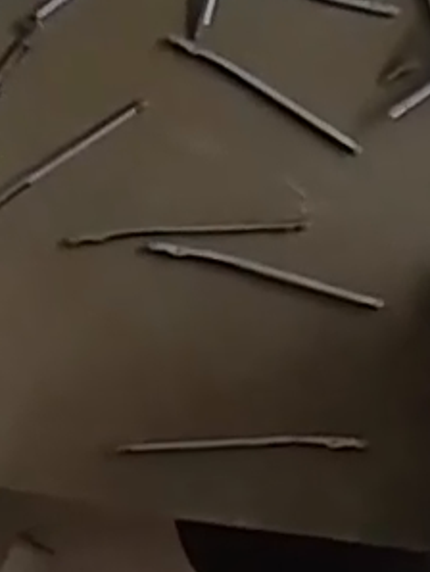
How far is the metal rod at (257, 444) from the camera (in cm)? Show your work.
Endpoints: (122, 445), (367, 442)
Actual span ≈ 10.5 cm
Apparent span = √((367 - 122)² + (445 - 442)²) = 245 px
Focal length ≈ 1120 px
Depth = focal length · actual span / apparent span = 1120 · 10.5 / 245 = 48.0 cm
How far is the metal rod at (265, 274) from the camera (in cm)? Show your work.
Endpoints: (148, 243), (385, 304)
Actual span ≈ 10.8 cm
Apparent span = √((385 - 148)² + (304 - 243)²) = 245 px
Depth = focal length · actual span / apparent span = 1120 · 10.8 / 245 = 49.4 cm
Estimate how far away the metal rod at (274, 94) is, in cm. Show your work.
Endpoints: (169, 34), (360, 149)
Actual span ≈ 10.4 cm
Apparent span = √((360 - 169)² + (149 - 34)²) = 223 px
Depth = focal length · actual span / apparent span = 1120 · 10.4 / 223 = 52.2 cm
